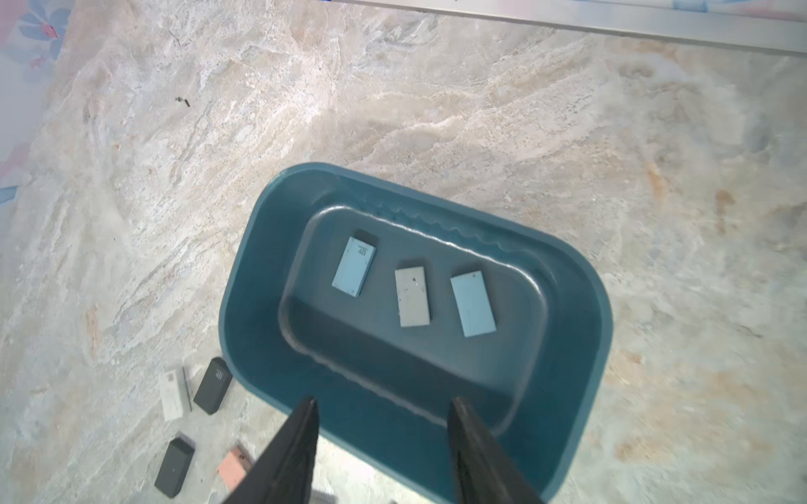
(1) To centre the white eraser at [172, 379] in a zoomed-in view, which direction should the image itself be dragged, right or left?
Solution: Right
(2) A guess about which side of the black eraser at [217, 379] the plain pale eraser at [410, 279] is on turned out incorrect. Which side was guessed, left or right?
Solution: Left
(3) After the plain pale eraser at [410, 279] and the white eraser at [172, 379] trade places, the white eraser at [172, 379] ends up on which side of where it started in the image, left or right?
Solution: Right
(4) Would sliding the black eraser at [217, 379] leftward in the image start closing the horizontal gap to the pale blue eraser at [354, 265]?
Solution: No
